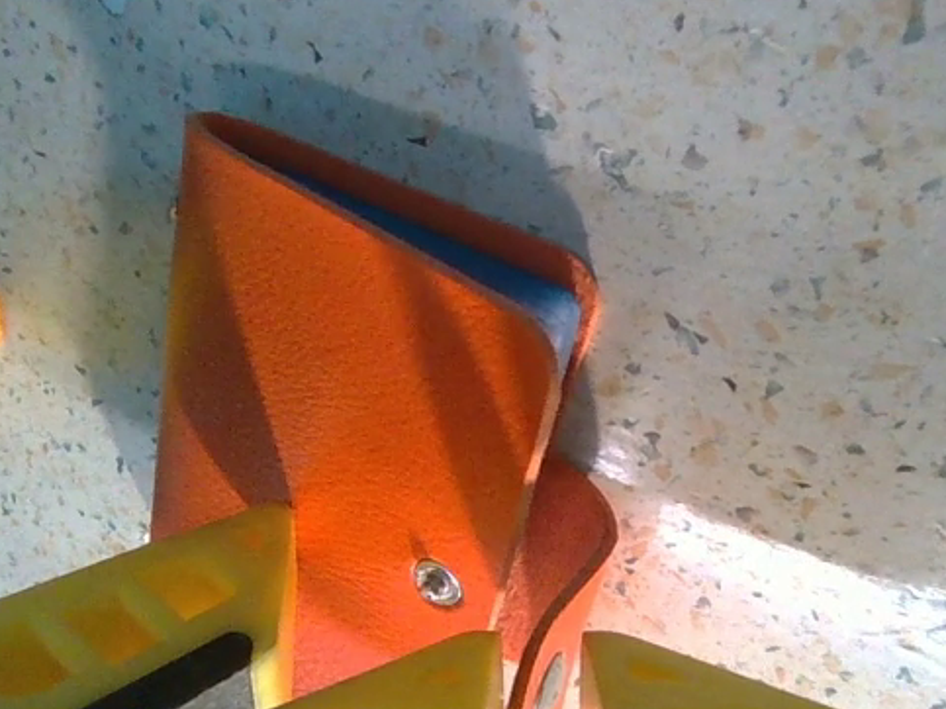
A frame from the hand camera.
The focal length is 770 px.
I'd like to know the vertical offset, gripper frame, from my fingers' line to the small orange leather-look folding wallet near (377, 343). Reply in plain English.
In the eye-in-hand camera, the up/down gap between the gripper's aim and the small orange leather-look folding wallet near (377, 343) is 3.2 centimetres up.
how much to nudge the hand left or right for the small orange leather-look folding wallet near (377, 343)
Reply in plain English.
Seen from the wrist camera, the small orange leather-look folding wallet near (377, 343) is offset from the fingertips by 2.2 centimetres left.
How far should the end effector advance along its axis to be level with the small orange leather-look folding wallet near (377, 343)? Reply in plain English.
Measured along the approach axis, the fingertips are short of the small orange leather-look folding wallet near (377, 343) by 2.6 centimetres.
